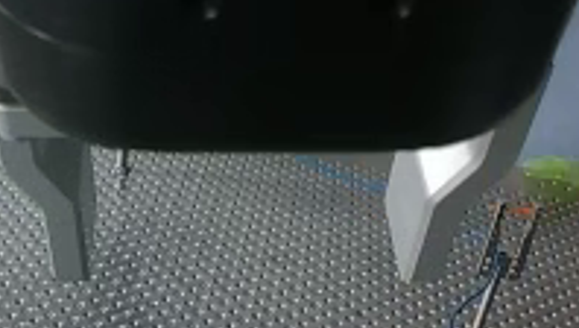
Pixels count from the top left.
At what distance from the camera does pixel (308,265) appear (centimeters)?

84.0

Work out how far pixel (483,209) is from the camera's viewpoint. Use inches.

38.6

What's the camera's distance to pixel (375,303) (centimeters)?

80.4

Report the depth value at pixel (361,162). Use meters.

1.037

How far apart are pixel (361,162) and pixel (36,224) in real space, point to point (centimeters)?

38.9

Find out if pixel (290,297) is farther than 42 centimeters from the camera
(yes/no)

Yes

